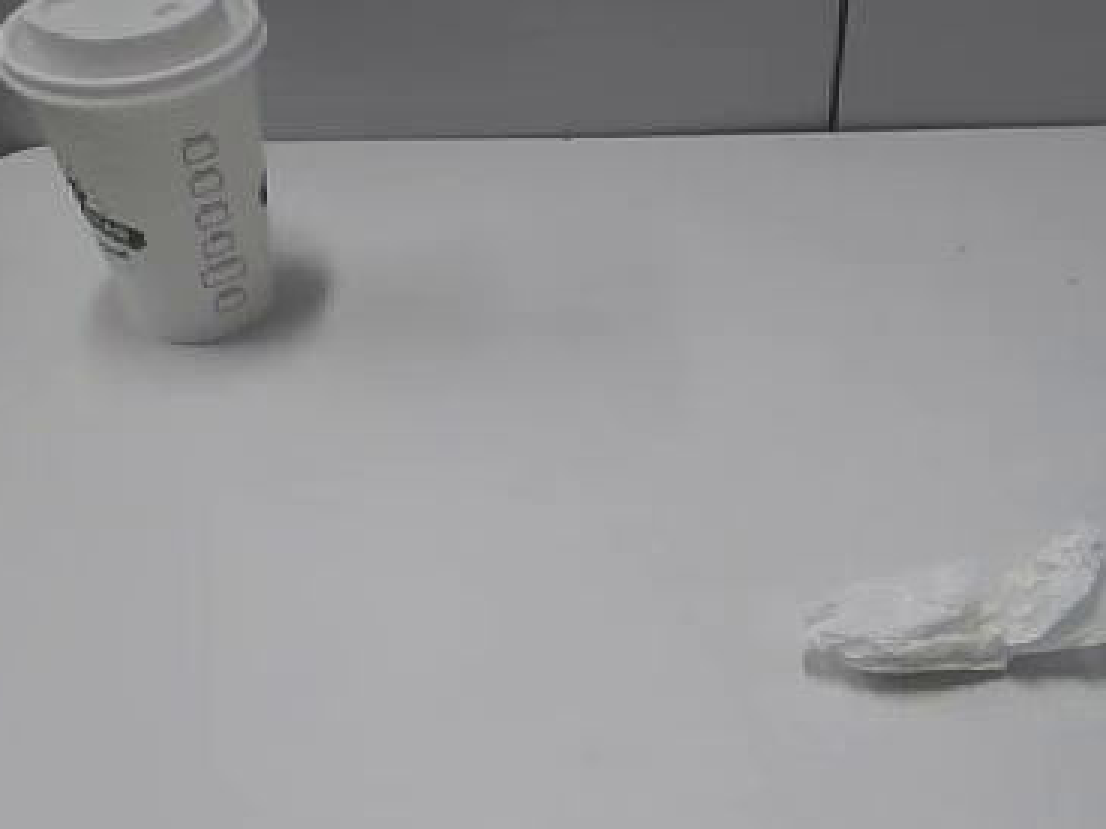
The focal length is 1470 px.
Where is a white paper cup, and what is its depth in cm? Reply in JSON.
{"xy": [142, 139], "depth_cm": 50.4}
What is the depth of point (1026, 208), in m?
0.65
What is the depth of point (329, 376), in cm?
56.2
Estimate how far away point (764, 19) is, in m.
0.65
